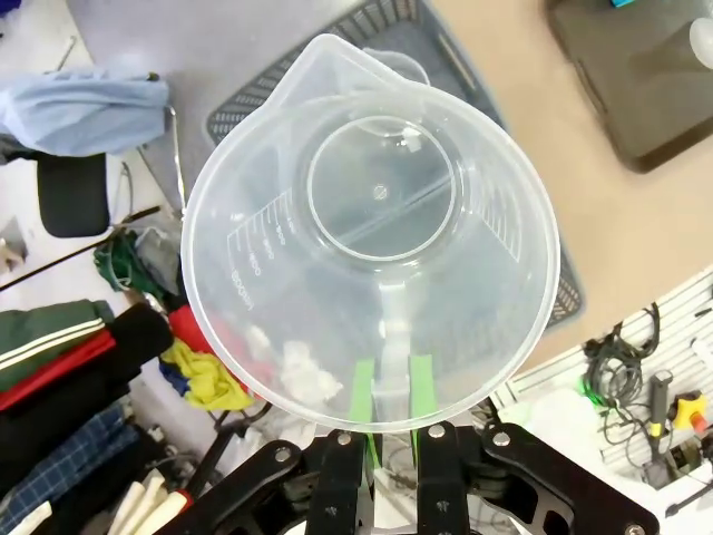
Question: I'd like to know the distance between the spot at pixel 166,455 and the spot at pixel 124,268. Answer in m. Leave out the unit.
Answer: 1.26

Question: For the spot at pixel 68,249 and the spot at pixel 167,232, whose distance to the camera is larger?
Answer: spot at pixel 68,249

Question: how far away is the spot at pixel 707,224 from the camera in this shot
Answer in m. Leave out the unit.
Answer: 0.48

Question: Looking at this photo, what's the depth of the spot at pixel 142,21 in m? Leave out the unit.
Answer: 1.39

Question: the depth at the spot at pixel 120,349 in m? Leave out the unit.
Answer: 1.21

